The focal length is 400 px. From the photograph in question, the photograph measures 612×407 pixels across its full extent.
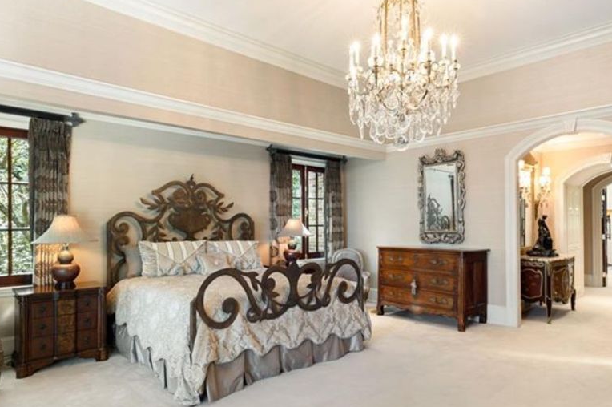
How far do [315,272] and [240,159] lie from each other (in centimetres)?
271

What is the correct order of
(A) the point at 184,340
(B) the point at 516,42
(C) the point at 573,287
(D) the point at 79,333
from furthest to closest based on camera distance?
1. (C) the point at 573,287
2. (B) the point at 516,42
3. (D) the point at 79,333
4. (A) the point at 184,340

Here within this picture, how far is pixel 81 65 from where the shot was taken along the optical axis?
3.85 metres

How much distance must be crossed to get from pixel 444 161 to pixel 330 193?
6.68 feet

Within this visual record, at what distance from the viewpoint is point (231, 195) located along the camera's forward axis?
238 inches

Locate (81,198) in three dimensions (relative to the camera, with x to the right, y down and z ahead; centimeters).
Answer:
(-263, -5, 471)

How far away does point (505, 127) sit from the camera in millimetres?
5594

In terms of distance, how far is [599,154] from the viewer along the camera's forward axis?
730 cm

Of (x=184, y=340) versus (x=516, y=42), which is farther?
(x=516, y=42)

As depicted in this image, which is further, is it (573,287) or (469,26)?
(573,287)

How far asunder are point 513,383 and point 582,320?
323 cm

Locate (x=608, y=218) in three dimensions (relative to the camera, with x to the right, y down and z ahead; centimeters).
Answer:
(1016, 54, 1359)

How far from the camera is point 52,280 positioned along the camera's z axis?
4335 mm

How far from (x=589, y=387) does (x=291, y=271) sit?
2.77m

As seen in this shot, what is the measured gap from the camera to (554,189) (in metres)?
7.90

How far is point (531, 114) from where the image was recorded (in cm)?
538

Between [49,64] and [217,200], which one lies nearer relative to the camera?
[49,64]

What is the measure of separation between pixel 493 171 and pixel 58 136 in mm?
5528

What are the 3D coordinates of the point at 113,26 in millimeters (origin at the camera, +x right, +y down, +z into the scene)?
(-1908, -1730, 4069)

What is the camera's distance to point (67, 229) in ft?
13.4

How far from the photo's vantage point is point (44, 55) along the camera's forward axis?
364 cm

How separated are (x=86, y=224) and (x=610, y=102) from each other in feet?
20.7

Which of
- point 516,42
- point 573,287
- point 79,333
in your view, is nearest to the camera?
point 79,333
